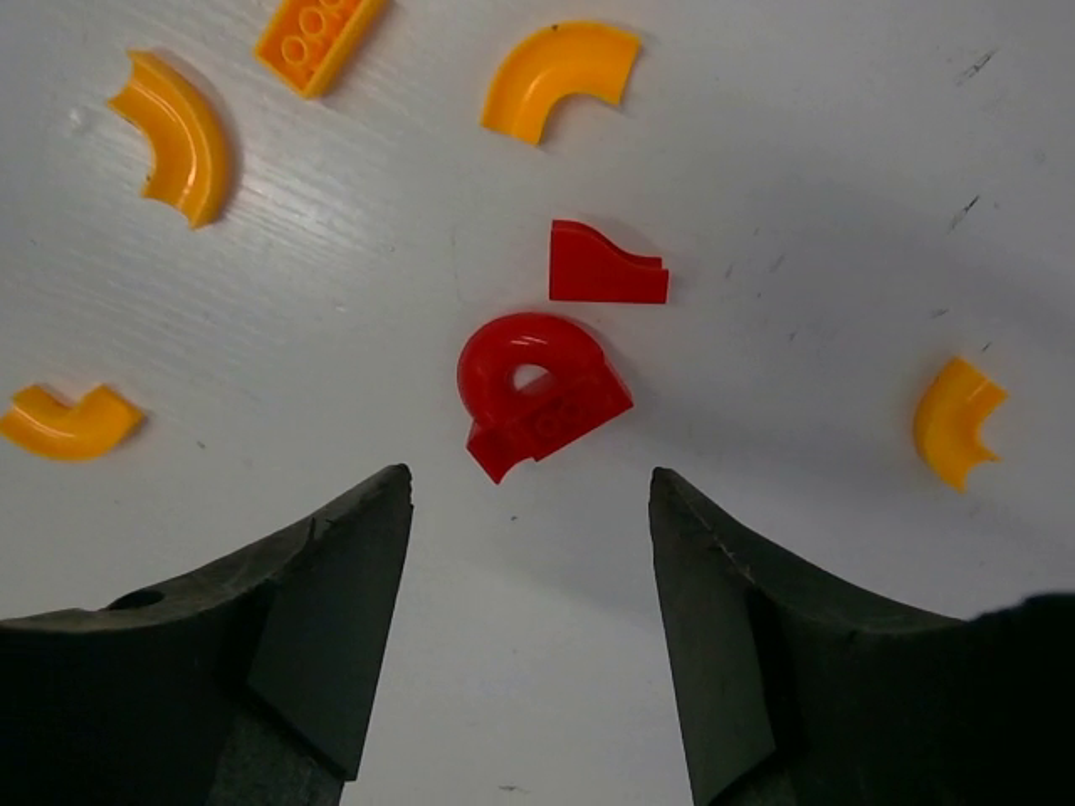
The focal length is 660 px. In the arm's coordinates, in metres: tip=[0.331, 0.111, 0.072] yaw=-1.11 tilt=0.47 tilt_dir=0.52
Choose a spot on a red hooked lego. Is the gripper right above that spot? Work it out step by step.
Red hooked lego: at (521, 423)
Spot straight below the gripper: (538, 403)
Offset right in the image ~ -0.005 m
Offset up in the image ~ -0.006 m
Image right, in the arm's axes = (cos(yaw), sin(yaw)) = (cos(-1.11), sin(-1.11)) = (0.445, -0.896)
Image up, in the arm's axes = (-sin(yaw), cos(yaw)) = (0.896, 0.445)
Move = offset right * image right + offset up * image up = -0.005 * (0.445, -0.896) + (-0.006) * (0.896, 0.445) = (-0.008, 0.002) m
Goal = tip + move = (0.331, 0.111) + (-0.008, 0.002) = (0.323, 0.113) m
Distance to move = sqrt((-0.008)**2 + 0.002**2) = 0.008 m
Lined up (within 0.02 m)? 0.008 < 0.02, so yes
